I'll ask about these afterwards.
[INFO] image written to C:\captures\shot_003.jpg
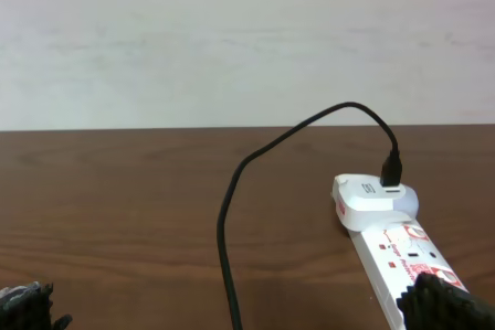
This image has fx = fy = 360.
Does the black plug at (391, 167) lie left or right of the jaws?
Right.
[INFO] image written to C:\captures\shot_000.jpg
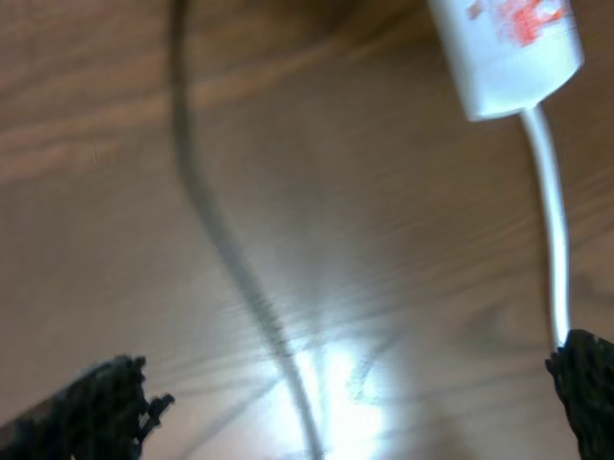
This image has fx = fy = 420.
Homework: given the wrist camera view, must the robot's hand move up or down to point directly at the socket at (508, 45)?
Up.
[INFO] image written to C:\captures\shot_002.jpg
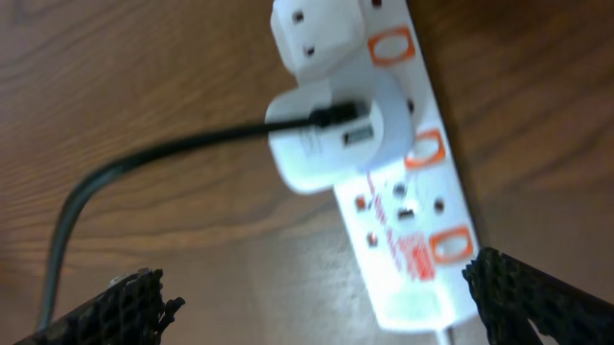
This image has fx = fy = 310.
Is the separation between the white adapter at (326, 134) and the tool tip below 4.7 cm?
No.
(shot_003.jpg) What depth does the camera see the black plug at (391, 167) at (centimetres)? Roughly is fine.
~33 cm.
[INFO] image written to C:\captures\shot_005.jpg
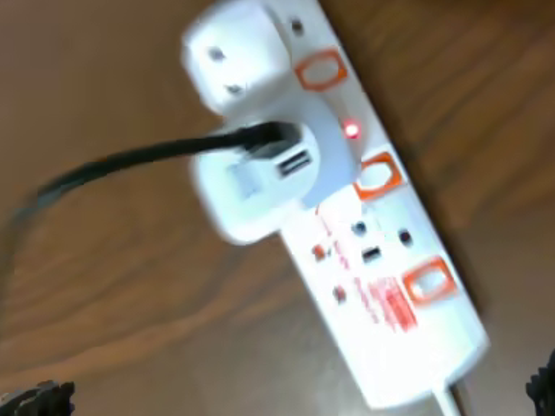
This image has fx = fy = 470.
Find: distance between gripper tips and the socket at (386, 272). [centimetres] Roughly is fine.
~13 cm.
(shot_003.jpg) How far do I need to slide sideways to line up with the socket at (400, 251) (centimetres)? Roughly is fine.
16 cm to the right.
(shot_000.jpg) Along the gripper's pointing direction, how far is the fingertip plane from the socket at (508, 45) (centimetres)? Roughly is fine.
~18 cm.
